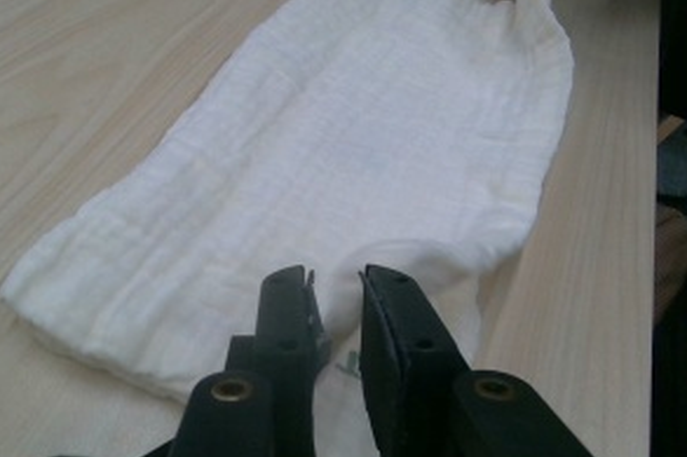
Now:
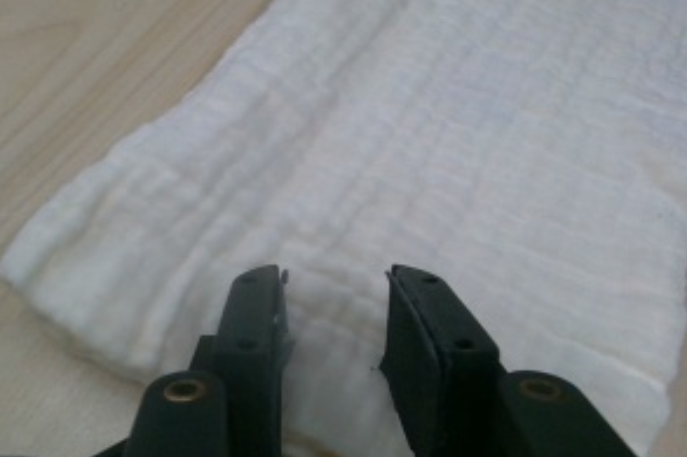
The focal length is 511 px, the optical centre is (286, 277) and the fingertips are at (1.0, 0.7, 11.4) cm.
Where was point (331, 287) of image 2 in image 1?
[240, 296]
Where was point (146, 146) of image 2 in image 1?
[103, 203]
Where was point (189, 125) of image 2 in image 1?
[134, 187]
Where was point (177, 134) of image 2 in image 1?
[125, 194]
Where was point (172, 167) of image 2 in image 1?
[120, 216]
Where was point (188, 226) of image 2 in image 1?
[133, 256]
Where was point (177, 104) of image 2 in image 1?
[129, 173]
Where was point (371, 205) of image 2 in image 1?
[273, 237]
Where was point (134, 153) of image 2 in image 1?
[95, 209]
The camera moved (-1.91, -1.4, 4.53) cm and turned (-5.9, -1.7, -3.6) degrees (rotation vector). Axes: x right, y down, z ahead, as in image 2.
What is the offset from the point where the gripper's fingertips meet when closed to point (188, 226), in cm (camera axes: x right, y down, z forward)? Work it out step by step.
In image 1: (133, 256)
Lens distortion: small
Corrected for the turn = (133, 256) rotated by (5.9, 1.7, 3.6) degrees = (151, 194)
Shift in x = 151 − 188 = -37 px
Pixels from centre = 151 − 286 = -135 px
Depth = (focal length × move right − pixels from centre × move ahead) ÷ shift = (511 × (-1.91) − (-135) × 4.53) ÷ (-37) = (-976.01 − (-611.55)) ÷ (-37) = -364.46 ÷ (-37) = 9.9 cm
Right of the camera = (x − centre x) × depth ÷ focal length = (188 − 286) × 9.9 ÷ 511 = -1.9 cm
Down from the camera = (y − centre y) × depth ÷ focal length = (226 − 277) × 9.9 ÷ 511 = -1.0 cm
Offset = (right, down, depth) − fingertips = (-1.9, -1.0, 9.9) − (1.0, 0.7, 11.4) = (-2.9, -1.7, -1.5) cm
If I closed now, would that point be between the fingertips? no
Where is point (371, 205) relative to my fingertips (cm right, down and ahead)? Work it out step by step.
In image 1: (273, 237)
Lens distortion: small
Corrected for the turn = (273, 237) rotated by (5.9, 1.7, 3.6) degrees = (292, 183)
Shift in x = 292 − 371 = -79 px
Pixels from centre = 292 − 286 = 6 px
Depth = (focal length × move right − pixels from centre × move ahead) ÷ shift = (511 × (-1.91) − 6 × 4.53) ÷ (-79) = (-976.01 − 27.18) ÷ (-79) = -1003.19 ÷ (-79) = 12.7 cm
Right of the camera = (x − centre x) × depth ÷ focal length = (371 − 286) × 12.7 ÷ 511 = 2.1 cm
Down from the camera = (y − centre y) × depth ÷ focal length = (205 − 277) × 12.7 ÷ 511 = -1.8 cm
Offset = (right, down, depth) − fingertips = (2.1, -1.8, 12.7) − (1.0, 0.7, 11.4) = (1.1, -2.5, 1.3) cm
If I closed now, would that point be between the fingertips? no
